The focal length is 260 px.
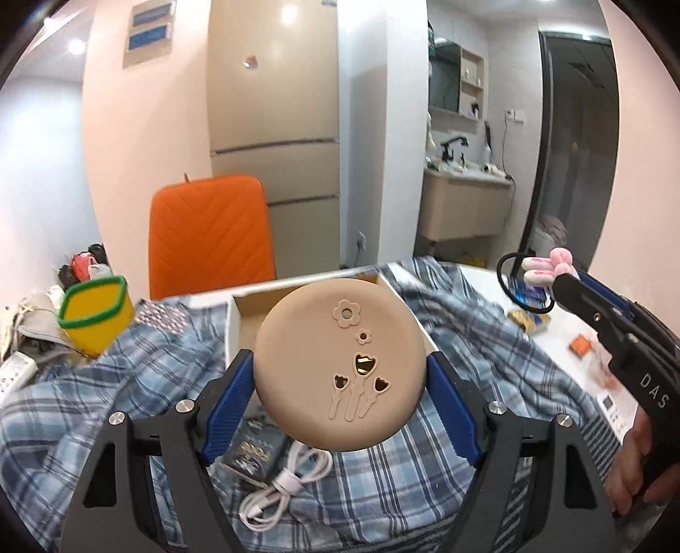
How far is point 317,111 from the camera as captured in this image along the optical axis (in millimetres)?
849

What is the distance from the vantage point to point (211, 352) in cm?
31.5

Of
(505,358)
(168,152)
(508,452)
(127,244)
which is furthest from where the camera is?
(127,244)

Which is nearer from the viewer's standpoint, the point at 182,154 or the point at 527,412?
the point at 527,412

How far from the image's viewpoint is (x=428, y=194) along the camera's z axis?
1.354m

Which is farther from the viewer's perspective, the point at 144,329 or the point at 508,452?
the point at 144,329

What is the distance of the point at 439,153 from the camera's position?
160.6 cm

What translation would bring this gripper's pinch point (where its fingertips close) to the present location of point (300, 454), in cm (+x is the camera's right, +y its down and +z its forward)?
(-3.6, 12.6, 7.7)

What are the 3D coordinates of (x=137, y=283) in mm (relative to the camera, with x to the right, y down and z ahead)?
(-1367, -6, 1393)

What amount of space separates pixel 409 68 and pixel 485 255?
5.416 feet

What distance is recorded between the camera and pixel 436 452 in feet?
0.707

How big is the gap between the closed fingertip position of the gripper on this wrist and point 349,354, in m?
0.029

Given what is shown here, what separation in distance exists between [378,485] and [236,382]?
199mm

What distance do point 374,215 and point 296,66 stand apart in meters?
0.845

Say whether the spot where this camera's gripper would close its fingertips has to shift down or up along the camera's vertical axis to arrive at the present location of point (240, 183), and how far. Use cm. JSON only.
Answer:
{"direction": "up", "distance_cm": 27.5}

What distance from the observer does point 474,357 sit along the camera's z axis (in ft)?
1.051

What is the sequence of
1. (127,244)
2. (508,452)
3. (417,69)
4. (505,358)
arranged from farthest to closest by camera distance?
(127,244)
(417,69)
(505,358)
(508,452)

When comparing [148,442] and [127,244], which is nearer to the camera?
[148,442]

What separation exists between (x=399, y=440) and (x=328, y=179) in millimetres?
991

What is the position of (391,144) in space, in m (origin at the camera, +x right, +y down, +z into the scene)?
(0.246, -0.653, 1.088)

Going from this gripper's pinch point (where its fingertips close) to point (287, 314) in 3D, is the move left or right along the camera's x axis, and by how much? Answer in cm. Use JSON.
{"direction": "left", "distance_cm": 2.2}

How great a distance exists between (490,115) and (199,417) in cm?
238.6

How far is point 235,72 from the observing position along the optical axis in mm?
659

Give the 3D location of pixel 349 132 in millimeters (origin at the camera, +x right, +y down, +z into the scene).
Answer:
(65, -923, 1398)

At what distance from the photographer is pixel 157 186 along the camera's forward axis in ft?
3.786

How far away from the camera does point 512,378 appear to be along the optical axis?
0.273 m

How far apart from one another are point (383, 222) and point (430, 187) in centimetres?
35.7
